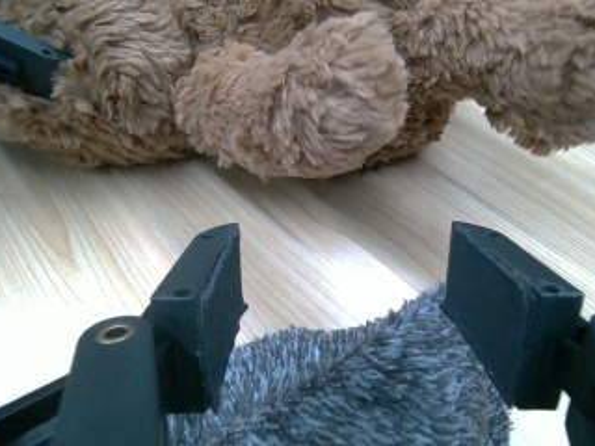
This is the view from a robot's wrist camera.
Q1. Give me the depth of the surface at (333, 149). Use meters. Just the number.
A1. 0.172

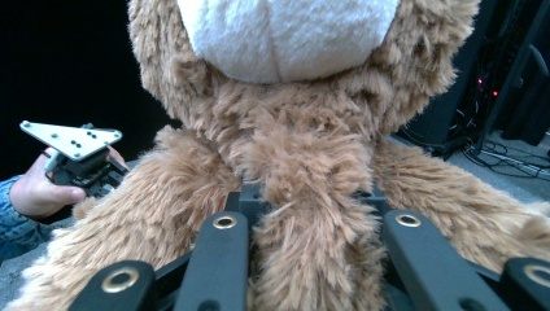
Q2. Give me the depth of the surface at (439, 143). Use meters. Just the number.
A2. 1.659

